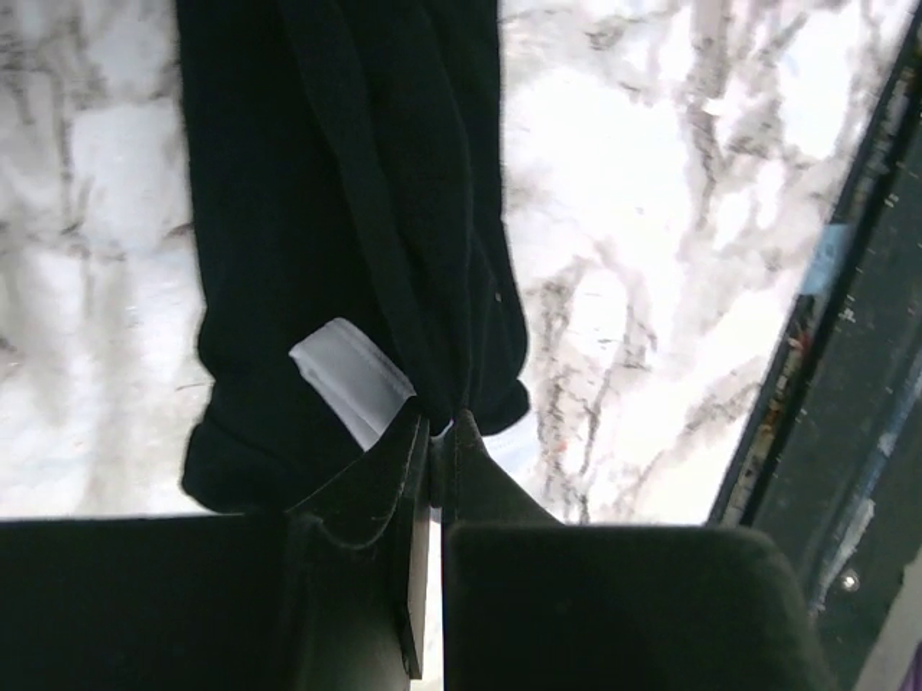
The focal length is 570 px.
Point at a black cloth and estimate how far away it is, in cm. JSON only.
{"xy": [343, 115], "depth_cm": 15.9}
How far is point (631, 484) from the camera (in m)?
0.25
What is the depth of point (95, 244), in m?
0.17
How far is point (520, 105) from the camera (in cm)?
19.0
